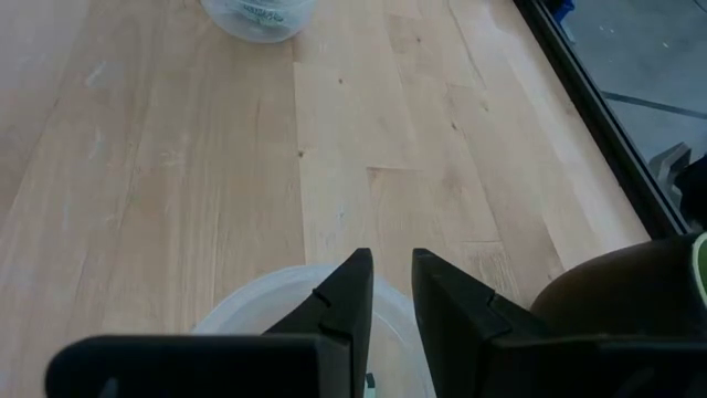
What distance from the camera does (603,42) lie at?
2.692 meters

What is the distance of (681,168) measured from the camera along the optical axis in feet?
5.799

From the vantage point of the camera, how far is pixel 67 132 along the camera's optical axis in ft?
0.644

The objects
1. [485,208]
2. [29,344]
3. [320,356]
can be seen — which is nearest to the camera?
[320,356]

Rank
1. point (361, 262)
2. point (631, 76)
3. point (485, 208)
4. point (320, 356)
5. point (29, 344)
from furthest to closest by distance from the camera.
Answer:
point (631, 76)
point (485, 208)
point (29, 344)
point (361, 262)
point (320, 356)

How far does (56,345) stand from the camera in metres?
0.148

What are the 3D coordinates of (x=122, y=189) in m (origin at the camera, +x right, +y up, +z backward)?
(-0.125, 0.006, -0.190)

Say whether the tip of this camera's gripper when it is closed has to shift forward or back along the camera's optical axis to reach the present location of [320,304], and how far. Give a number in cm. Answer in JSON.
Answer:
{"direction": "back", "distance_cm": 4.0}

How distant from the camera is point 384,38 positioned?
0.340 meters

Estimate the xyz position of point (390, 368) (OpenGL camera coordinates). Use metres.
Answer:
(0.018, -0.087, -0.186)

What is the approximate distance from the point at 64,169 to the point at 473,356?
8.52 inches

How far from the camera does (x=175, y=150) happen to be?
211 millimetres

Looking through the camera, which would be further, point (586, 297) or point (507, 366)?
point (586, 297)

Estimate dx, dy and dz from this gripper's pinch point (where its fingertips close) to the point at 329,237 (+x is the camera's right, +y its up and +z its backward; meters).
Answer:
(-0.026, -0.003, -0.104)

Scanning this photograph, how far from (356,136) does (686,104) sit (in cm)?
339.2

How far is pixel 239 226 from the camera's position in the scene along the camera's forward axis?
19.9 cm

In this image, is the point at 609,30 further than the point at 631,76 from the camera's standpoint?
Yes

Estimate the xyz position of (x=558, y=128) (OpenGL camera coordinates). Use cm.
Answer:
(19.8, 7.1, -35.0)

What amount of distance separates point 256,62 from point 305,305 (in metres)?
0.244

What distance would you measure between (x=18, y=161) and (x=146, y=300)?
10.0cm

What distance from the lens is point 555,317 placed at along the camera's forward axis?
177 millimetres

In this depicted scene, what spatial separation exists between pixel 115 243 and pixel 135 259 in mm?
13

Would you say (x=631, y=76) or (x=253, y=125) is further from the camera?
(x=631, y=76)

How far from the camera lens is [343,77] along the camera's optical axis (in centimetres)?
29.1

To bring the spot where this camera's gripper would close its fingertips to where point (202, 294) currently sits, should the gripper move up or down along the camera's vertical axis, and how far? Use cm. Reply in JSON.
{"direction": "down", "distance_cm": 2.8}

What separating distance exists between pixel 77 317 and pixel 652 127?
297.9 cm

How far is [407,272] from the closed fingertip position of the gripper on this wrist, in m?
0.113
